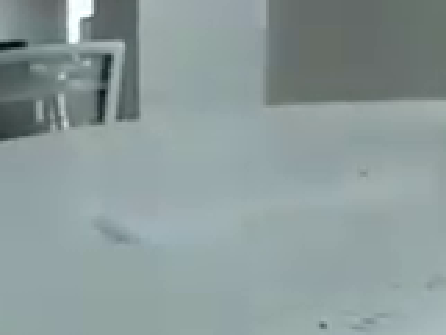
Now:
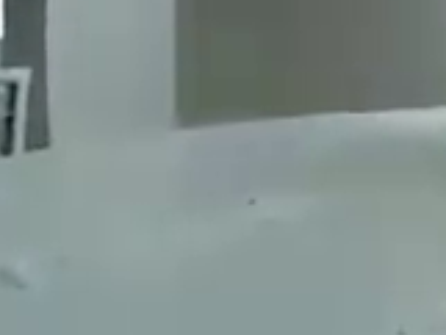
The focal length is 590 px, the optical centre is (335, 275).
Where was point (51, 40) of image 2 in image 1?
[143, 18]
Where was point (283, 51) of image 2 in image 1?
[377, 37]
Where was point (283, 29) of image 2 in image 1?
[377, 15]
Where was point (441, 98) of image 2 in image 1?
out of view
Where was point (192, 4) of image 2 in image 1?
out of view
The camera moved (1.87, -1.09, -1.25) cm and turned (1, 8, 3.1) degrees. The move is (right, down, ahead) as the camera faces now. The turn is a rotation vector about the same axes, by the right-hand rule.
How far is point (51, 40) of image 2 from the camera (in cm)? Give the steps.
Same point in image 1: (143, 18)
Lens distortion: too large to triangulate
Estimated depth ≈ 212.4 cm
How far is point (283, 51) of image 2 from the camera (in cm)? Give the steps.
Same point in image 1: (377, 37)
Lens distortion: too large to triangulate
Estimated depth ≈ 301.1 cm
